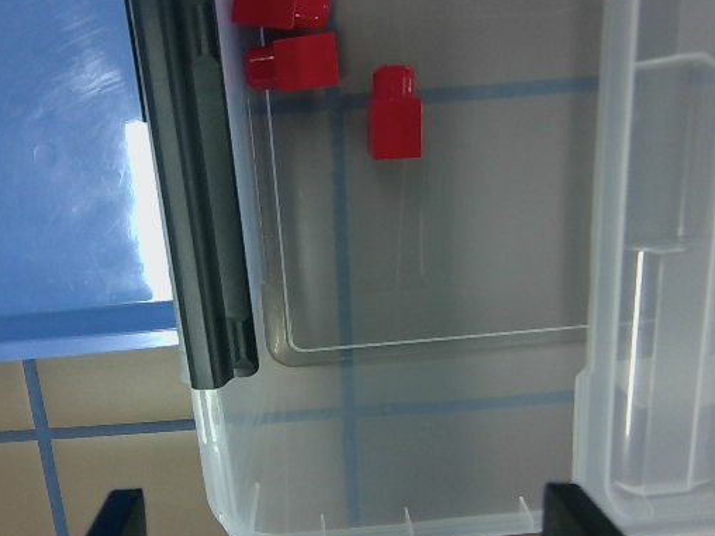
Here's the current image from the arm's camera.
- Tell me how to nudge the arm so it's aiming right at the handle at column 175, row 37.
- I'd say 5.9 cm to the left and 13.6 cm up.
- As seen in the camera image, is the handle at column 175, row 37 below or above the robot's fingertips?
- The handle at column 175, row 37 appears above the robot's fingertips in the camera image.
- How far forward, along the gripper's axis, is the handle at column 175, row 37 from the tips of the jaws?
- Close to 11.5 cm.
